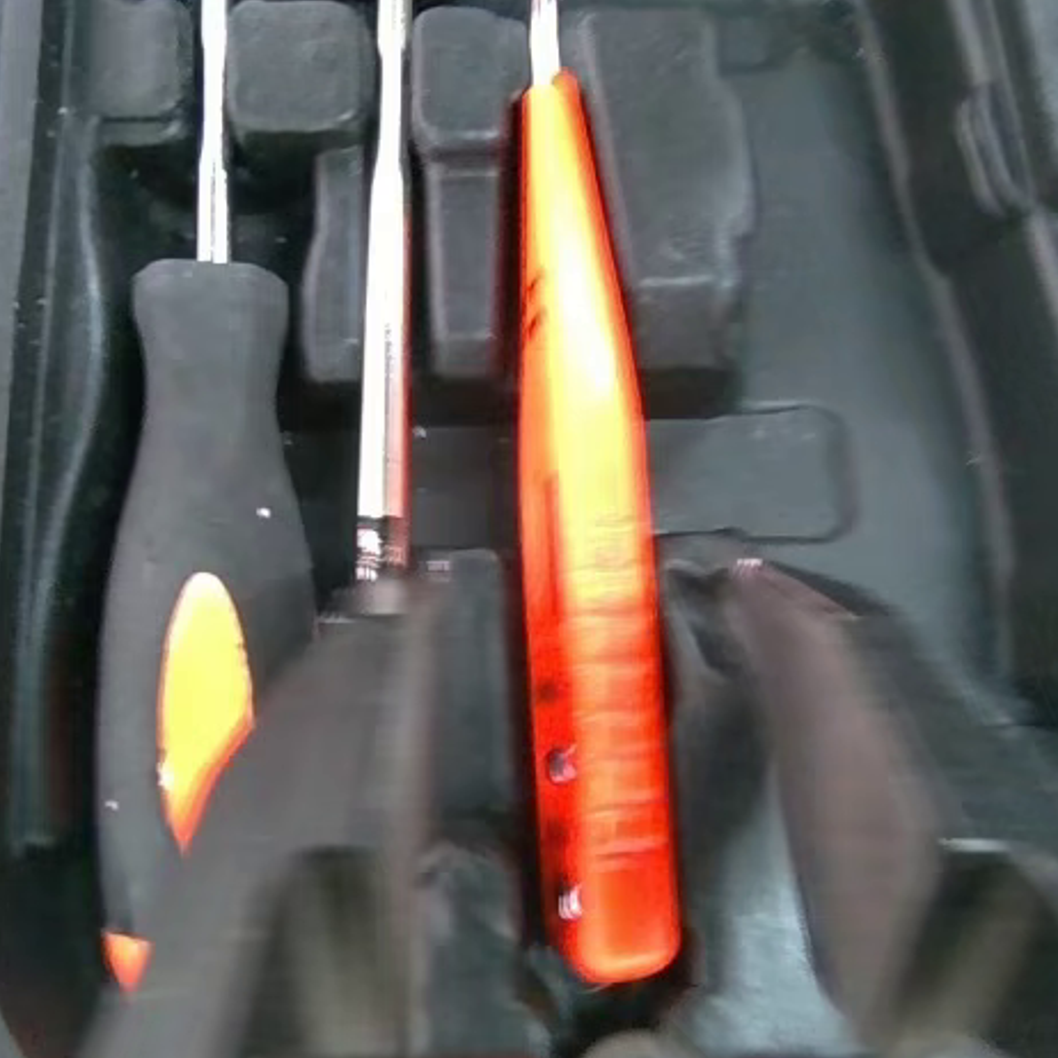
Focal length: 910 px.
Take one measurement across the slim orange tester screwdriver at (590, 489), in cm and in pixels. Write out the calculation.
Physical size ≈ 1.6 cm
Endpoints: (516, 494), (649, 486)
Size in pixels = sqrt((649 - 516)^2 + (494 - 486)^2) = 133 px
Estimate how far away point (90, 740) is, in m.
0.096
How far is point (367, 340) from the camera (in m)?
0.109
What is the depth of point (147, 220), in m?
0.114
